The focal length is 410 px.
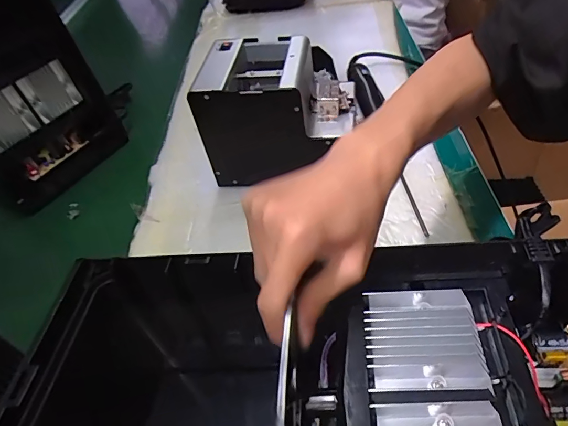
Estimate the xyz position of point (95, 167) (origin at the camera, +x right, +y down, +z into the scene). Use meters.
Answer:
(-0.296, -0.072, 0.684)

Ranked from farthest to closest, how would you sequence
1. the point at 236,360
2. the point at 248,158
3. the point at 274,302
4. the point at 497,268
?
the point at 248,158 > the point at 236,360 > the point at 497,268 > the point at 274,302

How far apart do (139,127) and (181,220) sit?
0.248 metres

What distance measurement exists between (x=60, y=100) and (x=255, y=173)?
32.3 centimetres

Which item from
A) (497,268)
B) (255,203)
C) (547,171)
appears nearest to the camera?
(255,203)

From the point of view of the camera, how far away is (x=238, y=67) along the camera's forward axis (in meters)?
0.496

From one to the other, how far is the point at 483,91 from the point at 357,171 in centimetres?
16.9

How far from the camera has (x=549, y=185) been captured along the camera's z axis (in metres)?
1.258

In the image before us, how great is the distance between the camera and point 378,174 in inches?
10.04

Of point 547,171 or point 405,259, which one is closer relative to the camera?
point 405,259

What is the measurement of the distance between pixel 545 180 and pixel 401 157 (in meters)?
1.245

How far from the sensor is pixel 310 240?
8.57 inches

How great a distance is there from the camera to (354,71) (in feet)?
2.138

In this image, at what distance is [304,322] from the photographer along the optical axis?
24.8 centimetres

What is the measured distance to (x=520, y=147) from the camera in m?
1.228

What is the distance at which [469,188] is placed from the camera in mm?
503

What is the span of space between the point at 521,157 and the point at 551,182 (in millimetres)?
134

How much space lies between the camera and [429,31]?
1.196m

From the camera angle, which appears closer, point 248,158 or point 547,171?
point 248,158

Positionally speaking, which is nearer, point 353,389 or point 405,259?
point 353,389

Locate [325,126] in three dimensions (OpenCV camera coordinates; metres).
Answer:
(0.049, -0.102, 0.486)

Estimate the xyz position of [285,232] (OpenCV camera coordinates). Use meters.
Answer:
(0.001, 0.010, 0.218)

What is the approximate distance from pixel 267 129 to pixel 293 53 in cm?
9.4
